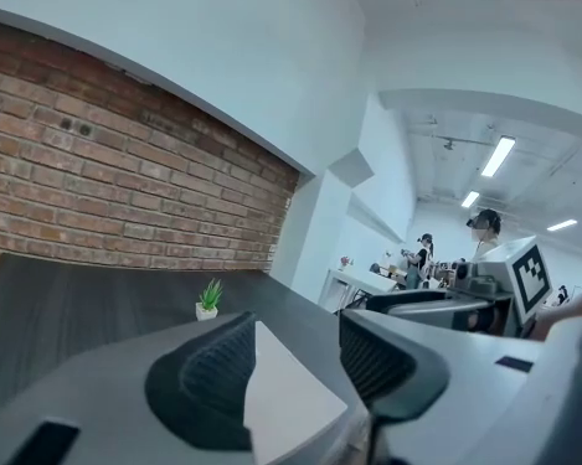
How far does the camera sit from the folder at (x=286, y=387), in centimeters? 31.5 cm, roughly.
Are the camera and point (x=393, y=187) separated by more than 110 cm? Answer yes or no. yes
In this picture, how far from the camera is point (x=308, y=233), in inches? I'd say 43.4 in.
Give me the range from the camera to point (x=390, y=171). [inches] It's roughly 87.6 in from the lens.
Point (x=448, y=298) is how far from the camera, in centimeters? 16.3 cm, roughly.
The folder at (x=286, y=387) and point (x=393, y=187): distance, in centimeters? They're about 288.5 cm apart.
